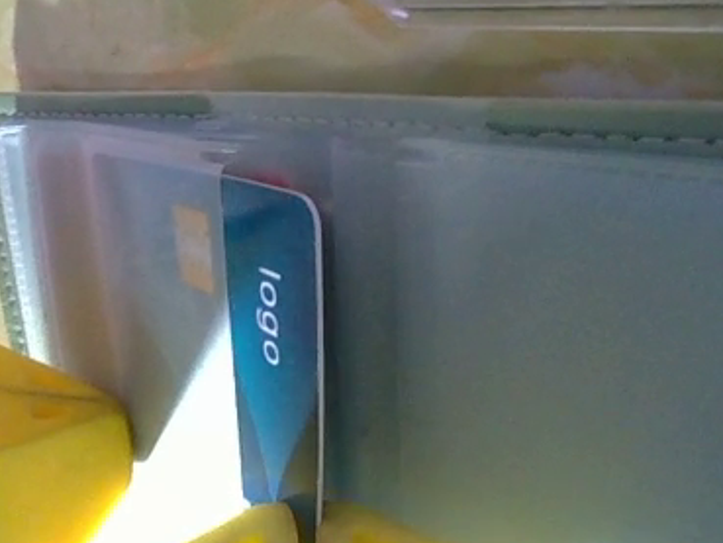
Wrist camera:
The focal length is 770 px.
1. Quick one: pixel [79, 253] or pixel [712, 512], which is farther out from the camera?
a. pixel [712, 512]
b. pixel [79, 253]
b
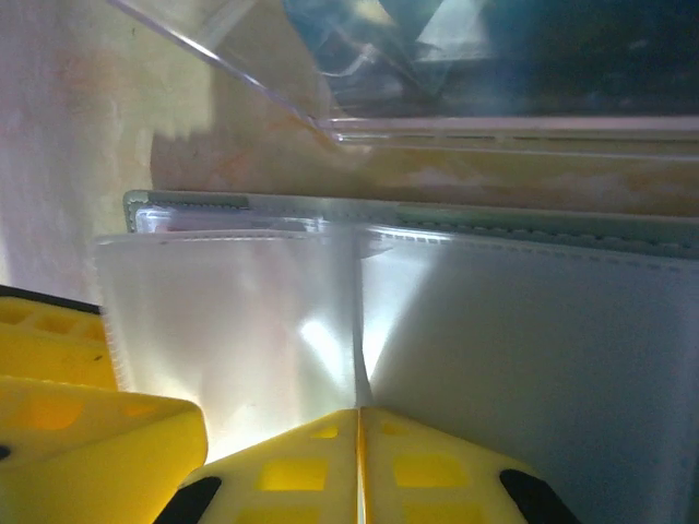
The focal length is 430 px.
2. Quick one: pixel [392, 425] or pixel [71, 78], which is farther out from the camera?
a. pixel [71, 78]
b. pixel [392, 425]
a
